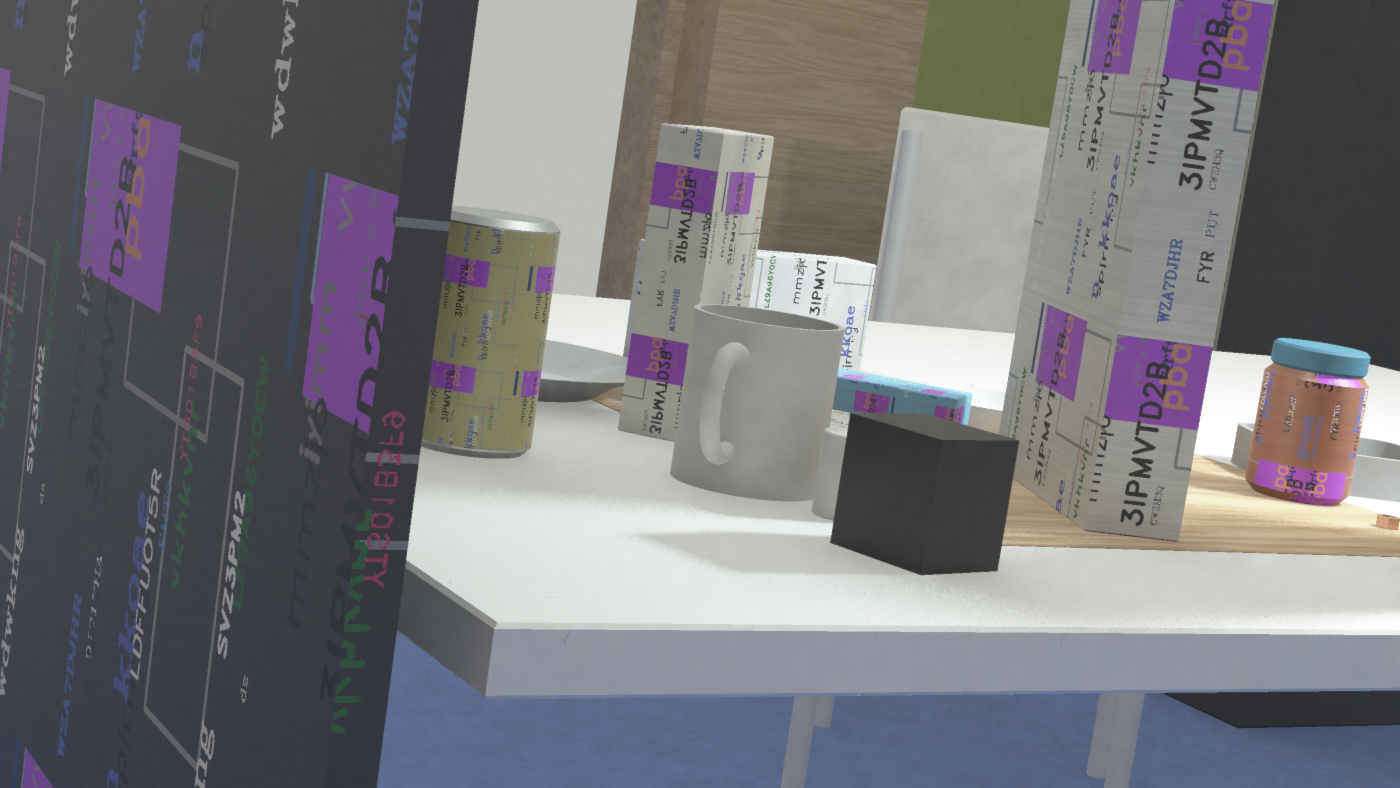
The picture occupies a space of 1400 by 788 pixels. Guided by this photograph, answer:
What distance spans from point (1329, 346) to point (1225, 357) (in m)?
0.90

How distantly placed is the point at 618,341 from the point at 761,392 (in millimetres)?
583

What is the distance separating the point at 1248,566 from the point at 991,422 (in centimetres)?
29.0

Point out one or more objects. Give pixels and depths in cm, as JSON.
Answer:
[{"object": "mug", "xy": [755, 402], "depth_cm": 116.7}, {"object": "jar", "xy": [1308, 422], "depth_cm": 141.7}]

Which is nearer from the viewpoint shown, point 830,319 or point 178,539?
point 178,539

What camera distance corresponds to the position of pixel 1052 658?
3.223 feet

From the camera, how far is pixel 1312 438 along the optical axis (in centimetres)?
141.7

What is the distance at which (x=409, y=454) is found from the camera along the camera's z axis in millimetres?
810

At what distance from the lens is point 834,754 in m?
3.05

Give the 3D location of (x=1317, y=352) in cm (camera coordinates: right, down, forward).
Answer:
(37.7, -2.5, 141.4)

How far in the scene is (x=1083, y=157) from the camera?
130.1cm

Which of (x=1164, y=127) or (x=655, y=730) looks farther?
(x=655, y=730)

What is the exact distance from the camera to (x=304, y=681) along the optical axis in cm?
84.2

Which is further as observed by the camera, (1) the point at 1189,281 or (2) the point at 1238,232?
(2) the point at 1238,232

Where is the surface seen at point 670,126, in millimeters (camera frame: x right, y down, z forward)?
(-17, -150, 1298)

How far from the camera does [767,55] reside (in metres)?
3.50

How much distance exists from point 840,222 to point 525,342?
2473mm

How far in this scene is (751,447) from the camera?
117.0 cm
